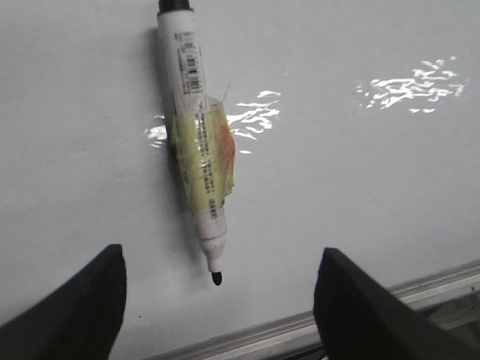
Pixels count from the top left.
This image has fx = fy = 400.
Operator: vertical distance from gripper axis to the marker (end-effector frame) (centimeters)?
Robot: 2.2 up
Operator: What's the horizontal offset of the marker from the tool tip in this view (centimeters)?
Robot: 0.9 to the left
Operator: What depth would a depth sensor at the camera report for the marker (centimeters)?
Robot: 17.2
